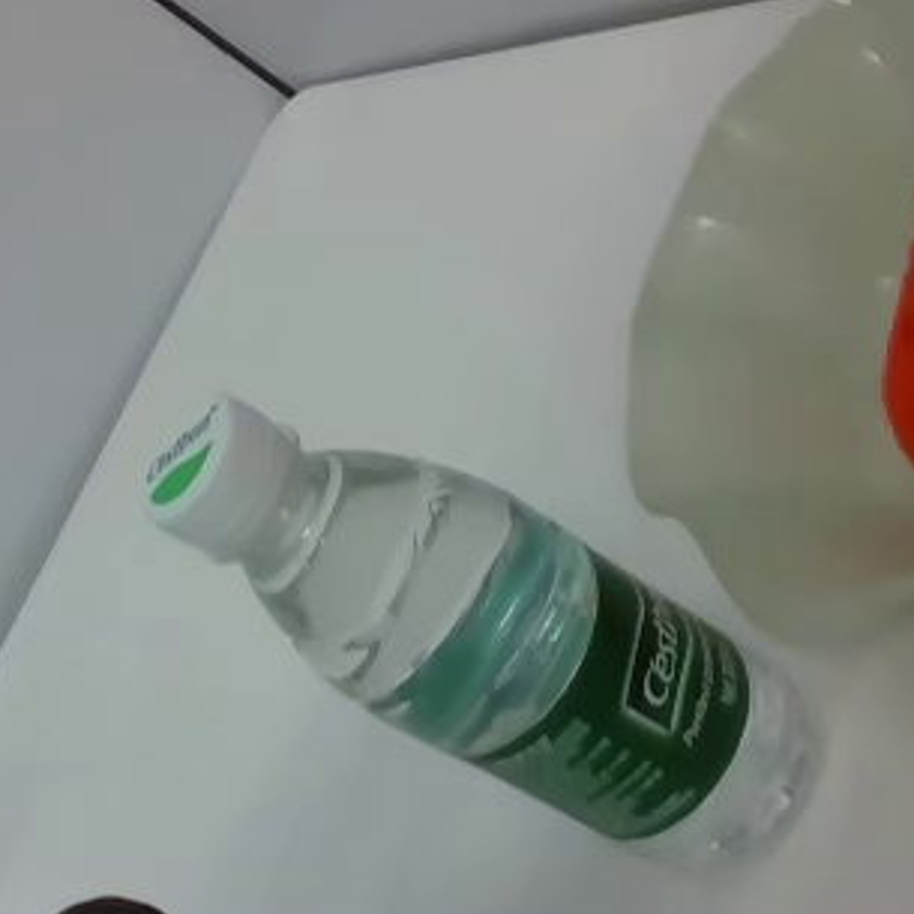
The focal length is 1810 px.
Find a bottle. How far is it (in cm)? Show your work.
Pixel: (430, 597)
Edges: (416, 736), (545, 516)
Apparent span = sqrt((545 - 416)^2 + (736 - 516)^2) = 255 px
Actual span ≈ 5.7 cm
Distance = focal length * actual span / apparent span = 1810 * 5.7 / 255 = 40.5 cm
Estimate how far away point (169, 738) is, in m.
0.703
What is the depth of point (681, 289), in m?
0.480
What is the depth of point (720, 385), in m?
0.467
